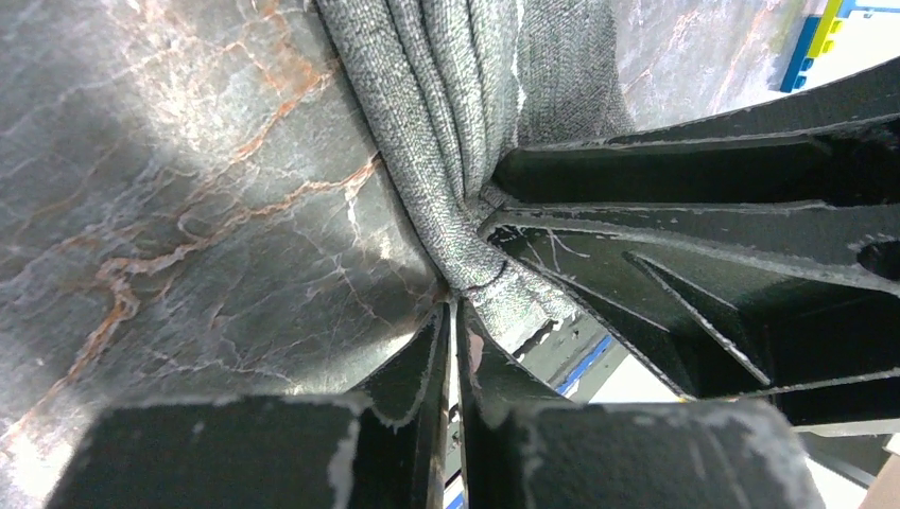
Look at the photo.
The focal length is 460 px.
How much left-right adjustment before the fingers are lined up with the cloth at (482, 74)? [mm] Right by 8 millimeters
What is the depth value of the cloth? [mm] Roughly 108 millimeters
